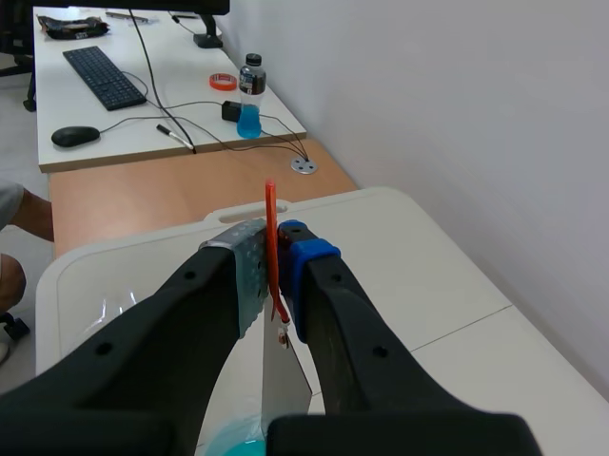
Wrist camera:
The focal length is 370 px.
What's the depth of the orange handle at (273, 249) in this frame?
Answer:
12.1 cm.
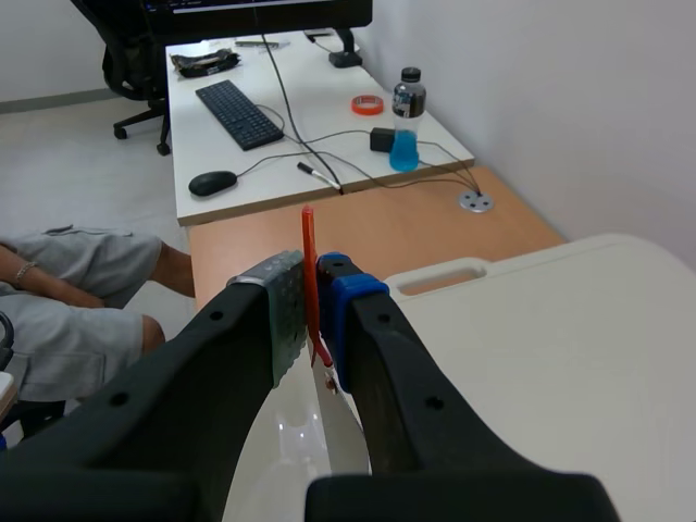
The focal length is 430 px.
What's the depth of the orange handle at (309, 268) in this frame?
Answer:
12.2 cm.
